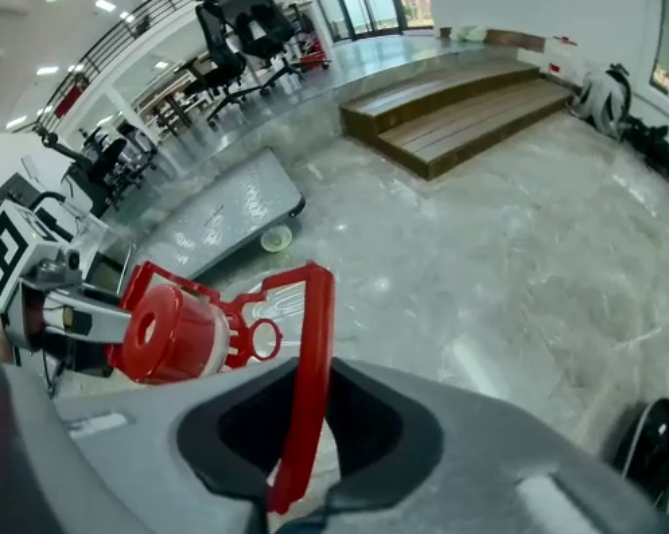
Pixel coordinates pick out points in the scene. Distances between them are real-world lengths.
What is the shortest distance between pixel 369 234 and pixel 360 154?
0.557 meters

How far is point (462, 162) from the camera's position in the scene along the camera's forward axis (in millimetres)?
752

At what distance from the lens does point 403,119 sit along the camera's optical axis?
2.767 ft

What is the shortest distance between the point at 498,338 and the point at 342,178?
2.856 ft

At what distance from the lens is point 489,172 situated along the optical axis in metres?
0.700

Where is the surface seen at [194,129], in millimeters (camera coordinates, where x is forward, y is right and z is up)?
(2001, -1827, 1829)

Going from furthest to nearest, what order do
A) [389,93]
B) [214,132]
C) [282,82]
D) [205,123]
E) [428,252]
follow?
[205,123] → [282,82] → [214,132] → [389,93] → [428,252]

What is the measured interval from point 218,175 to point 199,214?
300 millimetres

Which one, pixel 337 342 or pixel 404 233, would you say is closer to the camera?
pixel 337 342

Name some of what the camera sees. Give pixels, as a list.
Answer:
- red cap (167, 330)

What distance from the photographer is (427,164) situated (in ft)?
2.281

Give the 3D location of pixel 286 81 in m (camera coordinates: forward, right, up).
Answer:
(1.536, -0.443, 1.842)

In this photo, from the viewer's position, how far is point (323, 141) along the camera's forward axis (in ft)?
3.647

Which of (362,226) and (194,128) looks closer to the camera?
(362,226)

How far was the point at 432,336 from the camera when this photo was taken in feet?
1.631

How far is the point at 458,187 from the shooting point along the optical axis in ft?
2.321

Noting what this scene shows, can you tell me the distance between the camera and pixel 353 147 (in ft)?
3.436

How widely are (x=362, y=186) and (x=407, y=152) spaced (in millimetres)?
236
